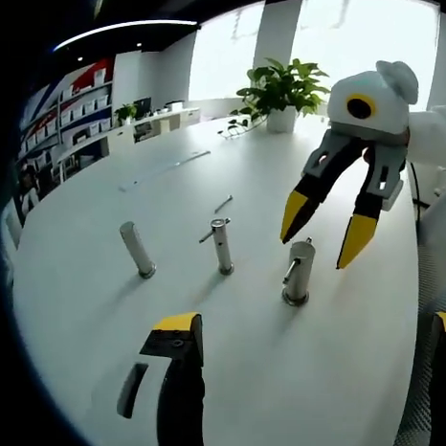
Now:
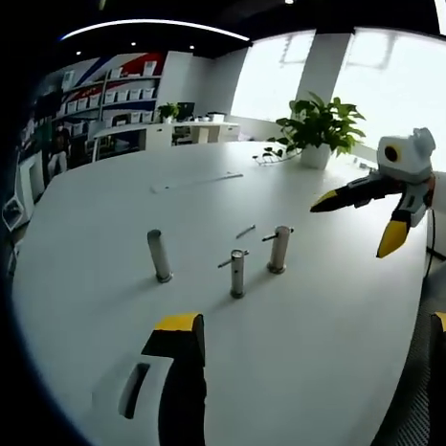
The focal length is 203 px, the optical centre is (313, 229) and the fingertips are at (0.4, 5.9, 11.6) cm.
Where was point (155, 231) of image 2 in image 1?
[127, 223]
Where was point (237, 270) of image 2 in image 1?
[221, 242]
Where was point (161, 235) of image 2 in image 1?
[135, 226]
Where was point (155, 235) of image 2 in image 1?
[129, 229]
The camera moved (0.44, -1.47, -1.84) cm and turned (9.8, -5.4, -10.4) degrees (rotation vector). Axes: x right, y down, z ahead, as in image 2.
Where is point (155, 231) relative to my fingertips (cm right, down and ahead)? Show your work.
Match in image 1: (127, 223)
Lens distortion: too large to triangulate
Estimated depth ≈ 17.9 cm
Right of the camera ≈ -17.9 cm
Down from the camera ≈ 0.2 cm
From the fingertips = (right, down, depth) - fingertips = (-17.9, 0.2, 17.9) - (0.4, 5.9, 11.6) = (-18.3, -5.7, 6.3) cm
Between the fingers? no
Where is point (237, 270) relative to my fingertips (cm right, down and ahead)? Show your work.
Match in image 1: (221, 242)
Lens distortion: small
Without the rotation = (221, 242) rotated by (-9.8, 5.4, 10.4) degrees = (238, 261)
Parallax in y = 261 - 270 = -9 px, too small to triangulate
Estimated depth ≈ 20.0 cm
Right of the camera ≈ -7.9 cm
Down from the camera ≈ 4.3 cm
From the fingertips = (right, down, depth) - fingertips = (-7.9, 4.3, 20.0) - (0.4, 5.9, 11.6) = (-8.3, -1.6, 8.4) cm
Between the fingers? no
